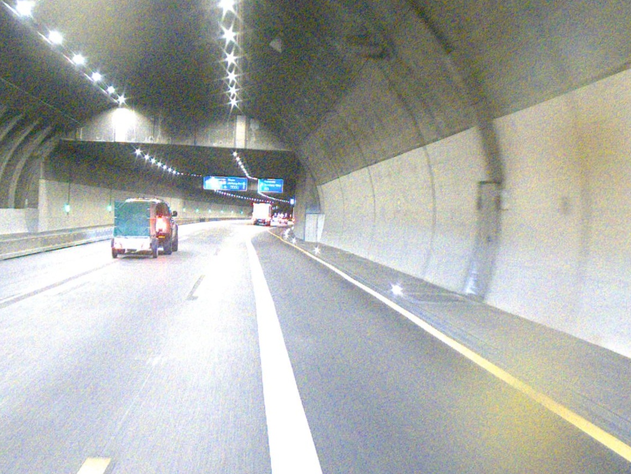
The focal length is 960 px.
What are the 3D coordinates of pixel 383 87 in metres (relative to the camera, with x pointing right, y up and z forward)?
(1.65, 3.43, 22.98)

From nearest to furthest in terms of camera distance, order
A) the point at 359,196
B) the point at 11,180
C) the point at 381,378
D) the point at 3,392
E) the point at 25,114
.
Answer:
the point at 3,392 → the point at 381,378 → the point at 359,196 → the point at 25,114 → the point at 11,180

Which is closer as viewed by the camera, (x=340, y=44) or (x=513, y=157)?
(x=513, y=157)

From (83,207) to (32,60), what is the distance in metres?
34.4

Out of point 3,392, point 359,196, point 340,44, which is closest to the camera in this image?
point 3,392

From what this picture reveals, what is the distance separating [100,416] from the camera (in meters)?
7.34

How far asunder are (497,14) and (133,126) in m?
43.8

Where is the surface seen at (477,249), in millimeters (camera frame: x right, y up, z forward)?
(3054, -228, 18291)

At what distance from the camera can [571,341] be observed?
1220 centimetres

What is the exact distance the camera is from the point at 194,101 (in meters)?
55.4

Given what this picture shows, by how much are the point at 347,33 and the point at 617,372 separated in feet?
45.4

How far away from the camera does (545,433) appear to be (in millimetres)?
7137

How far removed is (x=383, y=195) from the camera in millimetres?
30379

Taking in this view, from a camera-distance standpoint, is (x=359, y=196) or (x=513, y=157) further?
(x=359, y=196)

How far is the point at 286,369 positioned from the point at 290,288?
36.1 ft

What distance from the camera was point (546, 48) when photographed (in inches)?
488

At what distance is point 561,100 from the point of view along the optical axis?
12.8 meters

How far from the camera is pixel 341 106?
3042cm

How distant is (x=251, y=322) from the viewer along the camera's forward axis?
14004mm

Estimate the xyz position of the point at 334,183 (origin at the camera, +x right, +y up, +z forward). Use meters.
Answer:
(0.86, 2.36, 44.84)

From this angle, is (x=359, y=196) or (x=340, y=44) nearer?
(x=340, y=44)

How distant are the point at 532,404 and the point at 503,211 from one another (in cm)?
857

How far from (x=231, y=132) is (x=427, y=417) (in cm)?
4884
